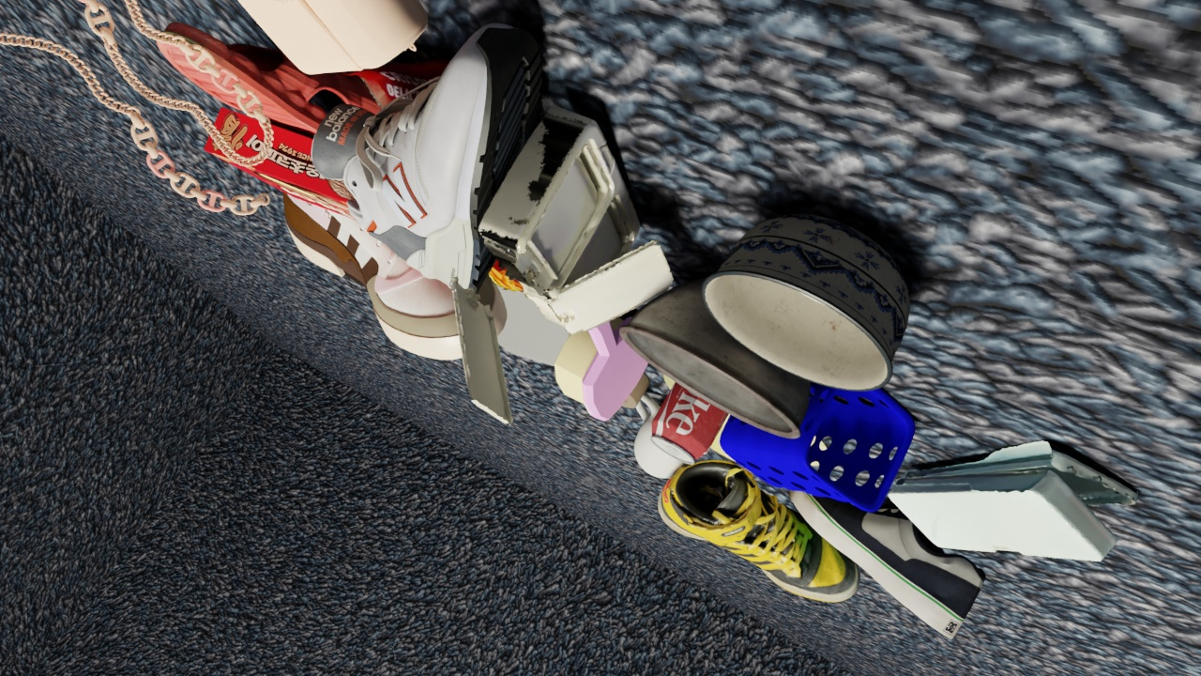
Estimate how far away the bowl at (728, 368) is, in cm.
61.0
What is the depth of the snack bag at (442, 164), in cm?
61.9
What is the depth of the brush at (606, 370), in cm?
76.3
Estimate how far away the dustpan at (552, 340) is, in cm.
89.1
